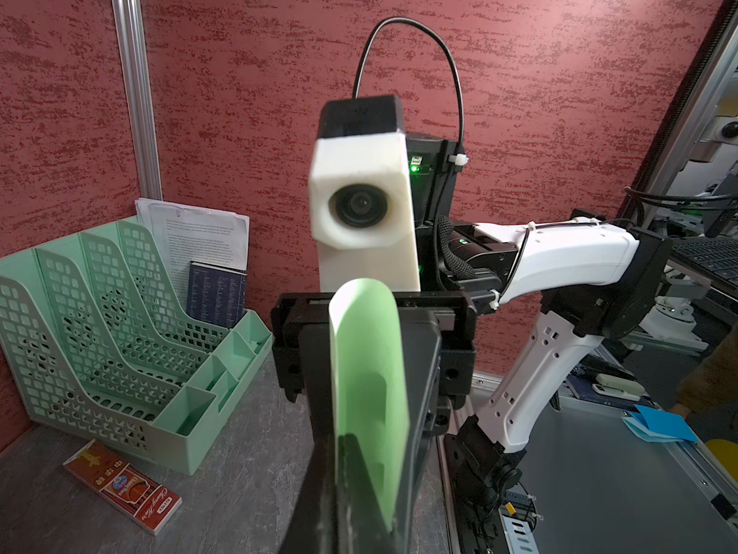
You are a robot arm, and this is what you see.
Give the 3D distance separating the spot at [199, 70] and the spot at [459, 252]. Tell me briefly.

The Euclidean distance from the spot at [199, 70] to the spot at [459, 252] measures 65.4 cm.

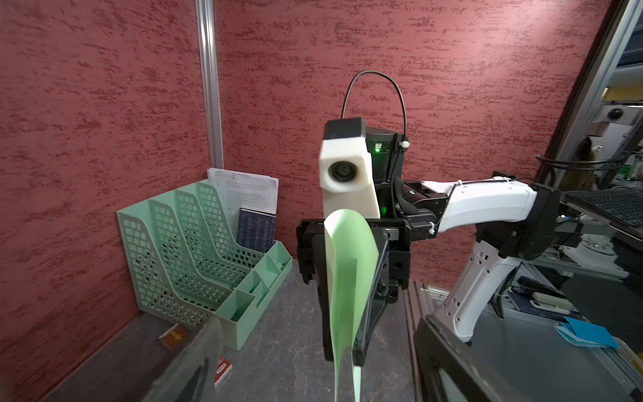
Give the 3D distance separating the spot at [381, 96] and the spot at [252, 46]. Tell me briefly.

The Euclidean distance from the spot at [381, 96] to the spot at [252, 46] measures 41.8 cm.

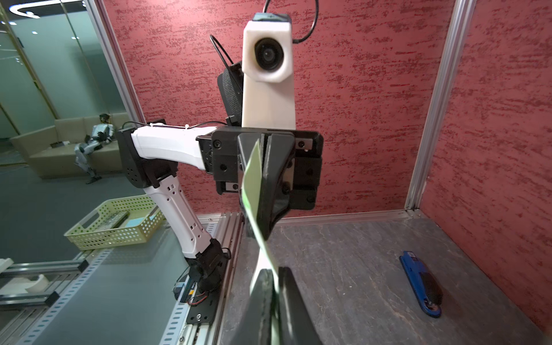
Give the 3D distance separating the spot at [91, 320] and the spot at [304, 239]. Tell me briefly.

The Euclidean distance from the spot at [91, 320] to the spot at [304, 239] measures 64.0 cm.

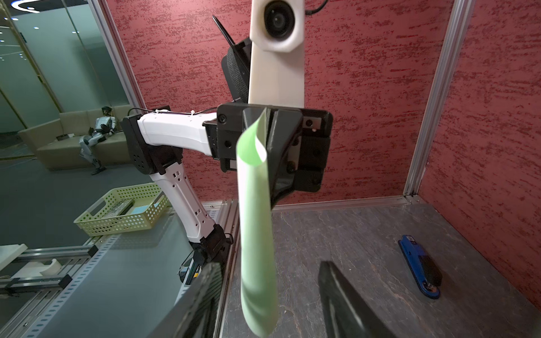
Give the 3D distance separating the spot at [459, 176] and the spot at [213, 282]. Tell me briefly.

The Euclidean distance from the spot at [459, 176] to the spot at [213, 282] measures 81.3 cm.

